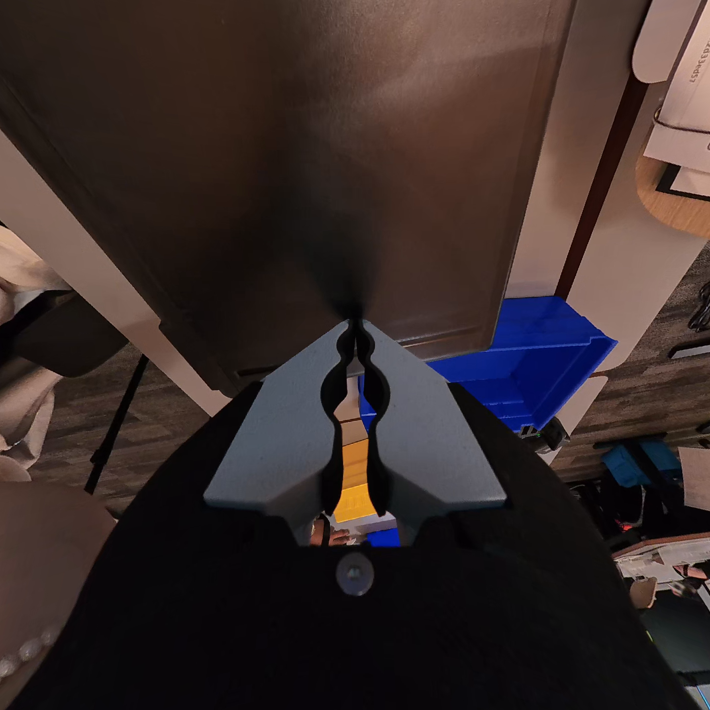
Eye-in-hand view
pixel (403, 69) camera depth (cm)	9
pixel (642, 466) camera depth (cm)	257
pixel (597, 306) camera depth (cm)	47
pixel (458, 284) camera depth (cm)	15
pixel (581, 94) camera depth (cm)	27
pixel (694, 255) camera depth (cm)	42
